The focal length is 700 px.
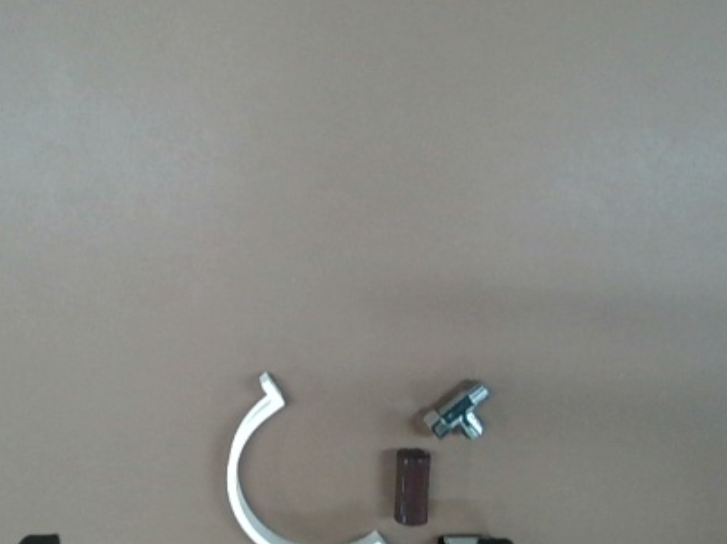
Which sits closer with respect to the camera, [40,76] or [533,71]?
[40,76]

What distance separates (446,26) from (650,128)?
7.61 inches

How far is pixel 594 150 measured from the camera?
60.9 centimetres

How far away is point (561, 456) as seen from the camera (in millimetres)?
629

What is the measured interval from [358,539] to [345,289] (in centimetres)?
22.5

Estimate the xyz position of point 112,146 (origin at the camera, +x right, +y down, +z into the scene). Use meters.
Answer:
(-0.204, -0.102, 0.560)

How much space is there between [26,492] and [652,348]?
0.561 metres

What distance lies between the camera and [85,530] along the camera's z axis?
1.908 ft

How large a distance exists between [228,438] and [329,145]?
0.263 metres

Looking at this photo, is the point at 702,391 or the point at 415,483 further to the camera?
the point at 702,391

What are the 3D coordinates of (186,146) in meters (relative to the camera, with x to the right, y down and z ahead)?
(-0.145, -0.102, 0.567)

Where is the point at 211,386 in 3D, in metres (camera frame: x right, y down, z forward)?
(-0.130, 0.098, 0.585)

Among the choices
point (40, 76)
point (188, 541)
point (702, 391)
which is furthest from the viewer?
point (702, 391)

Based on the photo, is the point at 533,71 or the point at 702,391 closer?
the point at 533,71

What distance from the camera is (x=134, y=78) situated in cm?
55.8

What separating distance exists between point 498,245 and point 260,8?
276 millimetres

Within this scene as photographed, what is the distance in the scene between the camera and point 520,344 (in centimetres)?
61.5

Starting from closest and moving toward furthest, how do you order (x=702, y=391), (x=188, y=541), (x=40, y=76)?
1. (x=40, y=76)
2. (x=188, y=541)
3. (x=702, y=391)

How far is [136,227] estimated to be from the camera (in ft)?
1.861

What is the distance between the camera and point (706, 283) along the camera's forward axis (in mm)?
632

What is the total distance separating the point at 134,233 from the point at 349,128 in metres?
0.196

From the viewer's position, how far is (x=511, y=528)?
62.8cm

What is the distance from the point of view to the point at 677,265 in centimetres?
62.7
